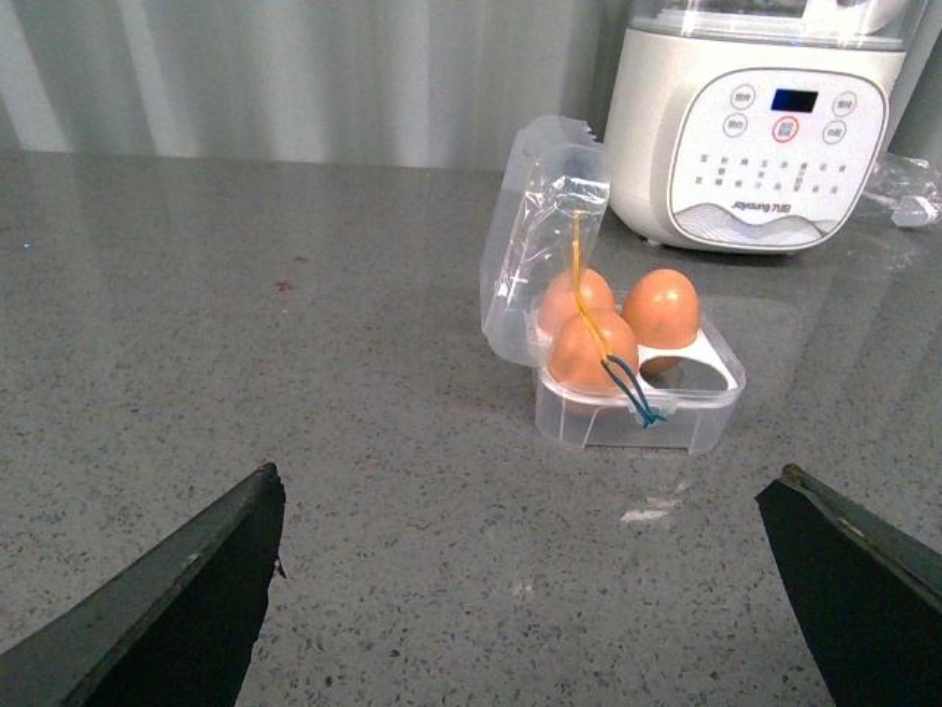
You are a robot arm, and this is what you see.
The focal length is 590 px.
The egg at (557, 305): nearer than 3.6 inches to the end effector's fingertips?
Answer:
No.
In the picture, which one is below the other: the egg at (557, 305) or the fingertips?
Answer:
The fingertips.
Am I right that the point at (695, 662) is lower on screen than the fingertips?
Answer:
Yes.
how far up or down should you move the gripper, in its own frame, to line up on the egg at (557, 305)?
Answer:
1.9 inches down.
